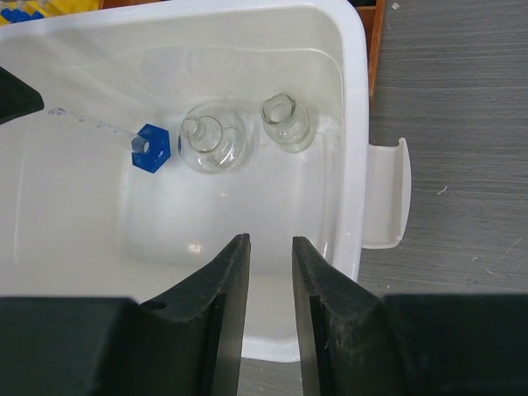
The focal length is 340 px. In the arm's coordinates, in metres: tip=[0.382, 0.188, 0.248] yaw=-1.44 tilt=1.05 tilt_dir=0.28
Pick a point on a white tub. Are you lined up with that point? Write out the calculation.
White tub: pixel (92, 225)
Going straight down, the gripper lands at: (329, 251)
Offset right in the picture ≈ -0.270 m
Offset up in the picture ≈ 0.032 m
Picture right, in the arm's axes = (cos(yaw), sin(yaw)) = (cos(-1.44), sin(-1.44)) = (0.130, -0.991)
Picture up, in the arm's axes = (-sin(yaw), cos(yaw)) = (0.991, 0.130)
Move = offset right * picture right + offset up * picture up = -0.270 * (0.130, -0.991) + 0.032 * (0.991, 0.130) = (-0.003, 0.272) m
Goal = tip + move = (0.382, 0.188) + (-0.003, 0.272) = (0.379, 0.460) m
Distance to move = sqrt((-0.003)^2 + 0.272^2) = 0.272 m
Lined up (within 0.02 m)? 0.272 >= 0.02, so no
